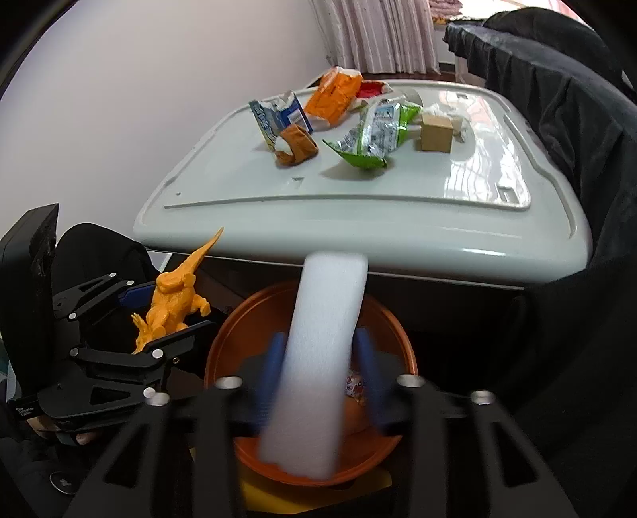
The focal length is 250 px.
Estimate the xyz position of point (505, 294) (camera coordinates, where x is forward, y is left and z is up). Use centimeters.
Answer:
(16.0, -15.2, -1.5)

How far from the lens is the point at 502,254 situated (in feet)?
0.488

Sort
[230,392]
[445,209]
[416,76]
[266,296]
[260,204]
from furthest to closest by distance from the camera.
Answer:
1. [416,76]
2. [266,296]
3. [260,204]
4. [445,209]
5. [230,392]

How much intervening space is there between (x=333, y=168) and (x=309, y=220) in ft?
0.268

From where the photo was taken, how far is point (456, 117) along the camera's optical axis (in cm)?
22.1

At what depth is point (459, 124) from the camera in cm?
22.3

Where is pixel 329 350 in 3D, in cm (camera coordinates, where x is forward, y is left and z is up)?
(10.3, -0.3, -3.2)

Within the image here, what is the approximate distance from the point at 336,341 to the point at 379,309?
0.488 feet

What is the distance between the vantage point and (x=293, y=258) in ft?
0.694

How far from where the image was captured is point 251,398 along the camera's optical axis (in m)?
0.068

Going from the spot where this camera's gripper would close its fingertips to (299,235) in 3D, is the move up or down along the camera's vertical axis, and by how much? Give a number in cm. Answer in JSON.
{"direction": "up", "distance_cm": 7.2}

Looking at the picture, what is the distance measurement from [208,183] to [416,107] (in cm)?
30.8

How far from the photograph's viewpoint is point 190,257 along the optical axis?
0.569 ft

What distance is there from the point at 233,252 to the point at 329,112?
0.788 ft

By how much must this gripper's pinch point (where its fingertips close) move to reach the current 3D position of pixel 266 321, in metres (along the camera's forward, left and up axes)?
(0.193, 0.075, -0.025)

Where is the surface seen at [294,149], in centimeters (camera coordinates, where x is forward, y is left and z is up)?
(25.6, 3.1, 14.8)

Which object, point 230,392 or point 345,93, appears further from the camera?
point 345,93

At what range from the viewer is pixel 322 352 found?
0.103m

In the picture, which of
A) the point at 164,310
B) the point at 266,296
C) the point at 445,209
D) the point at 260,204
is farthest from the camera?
the point at 266,296

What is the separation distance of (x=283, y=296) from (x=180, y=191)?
0.256m

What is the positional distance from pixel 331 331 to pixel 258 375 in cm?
3.9

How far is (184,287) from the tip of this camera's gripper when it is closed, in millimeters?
107

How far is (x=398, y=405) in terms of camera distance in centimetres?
6.5

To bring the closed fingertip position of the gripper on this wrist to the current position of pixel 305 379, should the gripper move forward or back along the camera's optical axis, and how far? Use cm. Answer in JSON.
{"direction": "back", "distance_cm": 3.0}

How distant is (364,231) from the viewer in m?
0.193

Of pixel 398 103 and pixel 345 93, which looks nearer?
pixel 398 103

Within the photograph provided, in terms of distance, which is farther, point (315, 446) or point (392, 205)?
point (392, 205)
